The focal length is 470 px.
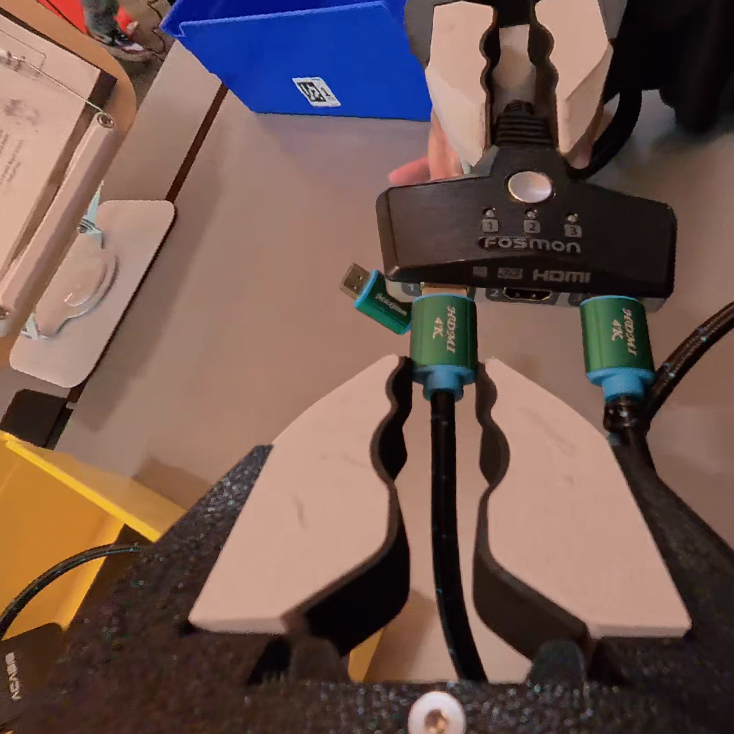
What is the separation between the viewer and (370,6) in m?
0.334

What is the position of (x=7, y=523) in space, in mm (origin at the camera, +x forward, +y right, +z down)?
(371, -247, 115)

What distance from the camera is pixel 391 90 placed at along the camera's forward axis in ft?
1.333

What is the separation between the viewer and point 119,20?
9.862 feet

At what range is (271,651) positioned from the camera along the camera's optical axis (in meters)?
0.061

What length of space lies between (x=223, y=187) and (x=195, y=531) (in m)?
0.524

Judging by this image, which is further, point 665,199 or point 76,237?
point 76,237

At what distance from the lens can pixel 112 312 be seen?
0.542 meters

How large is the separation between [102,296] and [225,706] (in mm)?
585

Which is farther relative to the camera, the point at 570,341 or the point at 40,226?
the point at 40,226

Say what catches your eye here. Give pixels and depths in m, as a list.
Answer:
- grey table (257, 256): 0.466 m
- blue bin (305, 45): 0.410 m
- black HDMI switch (526, 231): 0.143 m
- loose teal plug (378, 301): 0.162 m

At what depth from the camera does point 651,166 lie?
0.292 metres

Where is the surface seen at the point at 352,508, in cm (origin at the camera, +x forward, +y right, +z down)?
(7.9, -0.1, 2.4)

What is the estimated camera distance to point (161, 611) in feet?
0.218

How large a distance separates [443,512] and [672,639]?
6.5 cm

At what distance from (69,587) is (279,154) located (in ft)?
1.413

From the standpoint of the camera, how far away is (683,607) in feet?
0.182
